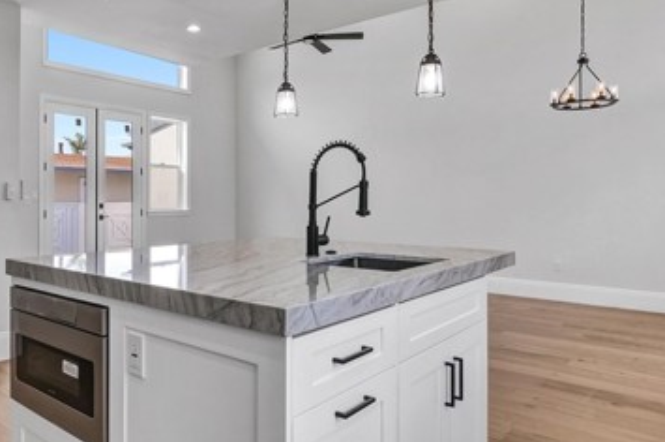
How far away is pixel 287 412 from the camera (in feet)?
3.75

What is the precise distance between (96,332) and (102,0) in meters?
3.32

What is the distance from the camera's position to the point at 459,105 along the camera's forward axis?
631cm

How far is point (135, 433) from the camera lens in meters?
1.42

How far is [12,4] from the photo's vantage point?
142 inches

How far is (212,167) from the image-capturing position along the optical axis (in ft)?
24.7

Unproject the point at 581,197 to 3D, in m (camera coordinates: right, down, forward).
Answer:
(2.41, -0.26, 5.81)

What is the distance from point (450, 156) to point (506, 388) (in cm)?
341

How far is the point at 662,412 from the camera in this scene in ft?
10.6

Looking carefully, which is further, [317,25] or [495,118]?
[495,118]

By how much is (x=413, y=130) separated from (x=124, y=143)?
3.50m

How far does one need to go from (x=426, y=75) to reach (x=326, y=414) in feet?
5.86

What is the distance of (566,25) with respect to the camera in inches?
227

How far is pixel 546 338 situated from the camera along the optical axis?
15.1 ft

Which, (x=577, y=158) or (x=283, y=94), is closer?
(x=283, y=94)

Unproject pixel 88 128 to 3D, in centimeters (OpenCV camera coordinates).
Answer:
(-281, -107, 571)

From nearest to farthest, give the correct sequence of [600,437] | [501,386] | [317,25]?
1. [600,437]
2. [501,386]
3. [317,25]

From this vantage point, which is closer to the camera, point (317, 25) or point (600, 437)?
point (600, 437)

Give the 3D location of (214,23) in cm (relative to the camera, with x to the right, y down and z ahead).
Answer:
(-104, -172, 443)

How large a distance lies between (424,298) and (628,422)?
201cm

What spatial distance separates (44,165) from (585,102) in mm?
5139

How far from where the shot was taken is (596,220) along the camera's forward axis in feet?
18.9

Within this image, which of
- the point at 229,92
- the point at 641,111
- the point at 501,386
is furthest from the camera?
the point at 229,92
